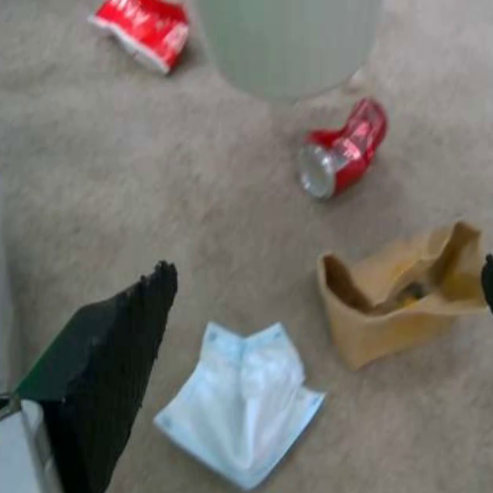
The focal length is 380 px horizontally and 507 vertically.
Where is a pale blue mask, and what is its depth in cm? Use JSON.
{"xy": [243, 401], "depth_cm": 30.2}
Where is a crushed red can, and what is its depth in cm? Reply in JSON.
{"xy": [340, 148], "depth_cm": 45.7}
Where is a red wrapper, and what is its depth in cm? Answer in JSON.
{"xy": [141, 26], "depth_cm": 56.5}
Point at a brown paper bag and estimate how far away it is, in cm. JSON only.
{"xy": [393, 296], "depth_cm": 37.4}
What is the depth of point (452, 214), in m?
0.47
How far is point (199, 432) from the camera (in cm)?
29.5
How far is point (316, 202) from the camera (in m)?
0.46
